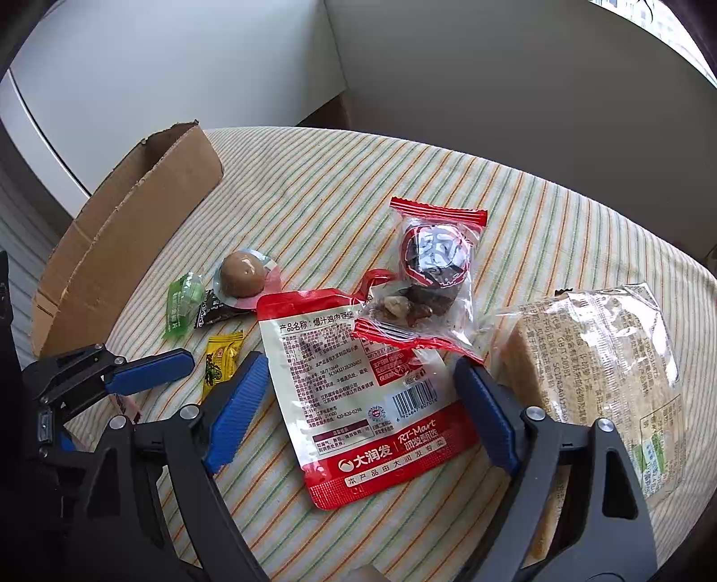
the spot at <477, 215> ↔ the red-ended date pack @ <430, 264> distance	1.9in.
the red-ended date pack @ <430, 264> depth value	4.4in.
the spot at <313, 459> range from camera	3.8in.
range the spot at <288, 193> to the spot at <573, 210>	8.1in.
